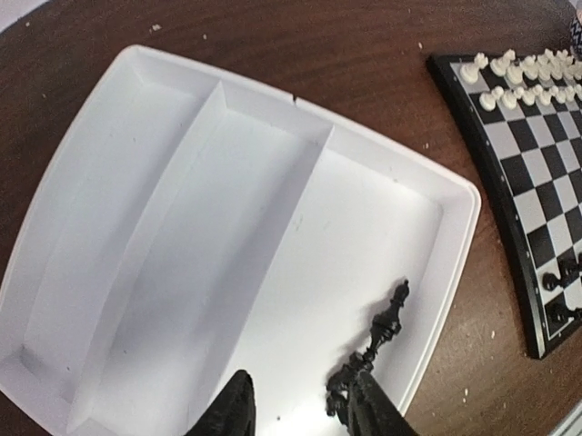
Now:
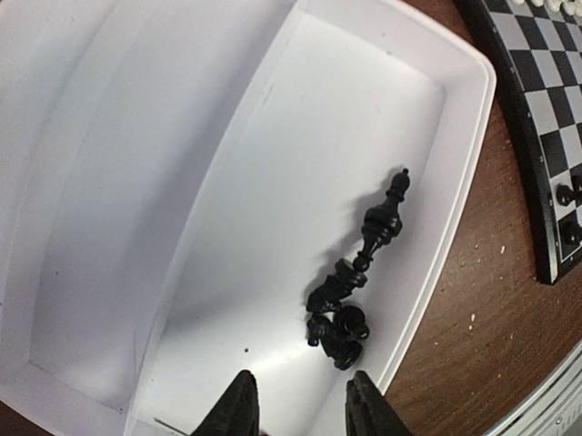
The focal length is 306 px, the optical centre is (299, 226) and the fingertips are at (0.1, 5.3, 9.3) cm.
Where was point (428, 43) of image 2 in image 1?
[426, 174]
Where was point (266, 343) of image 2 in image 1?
[295, 414]
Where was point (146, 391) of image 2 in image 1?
out of view
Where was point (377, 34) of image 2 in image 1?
[386, 168]
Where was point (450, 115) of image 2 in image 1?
[444, 232]
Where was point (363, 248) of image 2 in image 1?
[370, 344]
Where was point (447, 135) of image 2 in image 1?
[441, 250]
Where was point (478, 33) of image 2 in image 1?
[473, 147]
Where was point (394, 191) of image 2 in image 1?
[395, 300]
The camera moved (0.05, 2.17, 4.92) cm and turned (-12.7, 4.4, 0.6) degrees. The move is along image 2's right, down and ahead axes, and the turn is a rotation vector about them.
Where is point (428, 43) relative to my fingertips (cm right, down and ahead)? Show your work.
Match in image 1: (426, 174)
Lens distortion: too large to triangulate
Estimated depth ≈ 13.5 cm
Right of the camera ≈ 7.0 cm
Down from the camera ≈ -9.9 cm
From the fingertips = (right, down, depth) − fingertips = (7.0, -9.9, 13.5) − (0.1, 5.3, 9.3) = (6.9, -15.2, 4.2) cm
Would the fingertips close on that exact spot? no
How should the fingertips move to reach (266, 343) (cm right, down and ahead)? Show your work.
Match in image 1: (295, 414)
Lens distortion: too large to triangulate
Estimated depth ≈ 14.9 cm
Right of the camera ≈ -1.6 cm
Down from the camera ≈ 6.0 cm
From the fingertips = (right, down, depth) − fingertips = (-1.6, 6.0, 14.9) − (0.1, 5.3, 9.3) = (-1.7, 0.7, 5.6) cm
Would the fingertips close on that exact spot? no
